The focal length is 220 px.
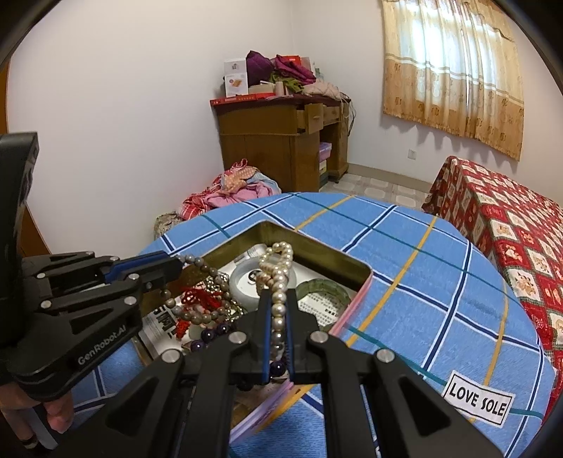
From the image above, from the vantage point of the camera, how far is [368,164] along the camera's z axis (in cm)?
198.9

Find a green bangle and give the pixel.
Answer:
(324,287)

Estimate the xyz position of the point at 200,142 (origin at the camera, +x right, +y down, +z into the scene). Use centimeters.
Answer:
(-46.5, -61.3, 119.2)

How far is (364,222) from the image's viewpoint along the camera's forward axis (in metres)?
0.310

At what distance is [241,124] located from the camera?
116.5cm

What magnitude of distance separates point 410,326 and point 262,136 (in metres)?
1.204

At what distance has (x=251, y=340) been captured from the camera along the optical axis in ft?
0.245

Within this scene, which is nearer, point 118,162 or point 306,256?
point 306,256

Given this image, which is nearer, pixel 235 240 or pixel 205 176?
pixel 235 240

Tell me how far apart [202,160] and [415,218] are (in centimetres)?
127.1

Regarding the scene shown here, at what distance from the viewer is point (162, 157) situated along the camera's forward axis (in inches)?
39.71

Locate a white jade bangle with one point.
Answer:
[242,281]

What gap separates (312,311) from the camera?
0.204m

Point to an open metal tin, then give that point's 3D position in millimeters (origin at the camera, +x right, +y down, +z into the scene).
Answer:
(316,248), at (44, 9, 227)

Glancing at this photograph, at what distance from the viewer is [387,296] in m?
0.205

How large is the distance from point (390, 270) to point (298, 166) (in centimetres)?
105.3

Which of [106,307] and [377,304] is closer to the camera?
[106,307]

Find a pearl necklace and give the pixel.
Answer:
[277,267]

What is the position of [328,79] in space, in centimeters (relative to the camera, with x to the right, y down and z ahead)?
(52.9, -158.1, 163.3)

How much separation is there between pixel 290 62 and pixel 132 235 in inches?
59.48

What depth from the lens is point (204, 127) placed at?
3.833 ft

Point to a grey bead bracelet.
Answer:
[196, 262]

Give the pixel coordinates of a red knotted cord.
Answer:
[196, 299]
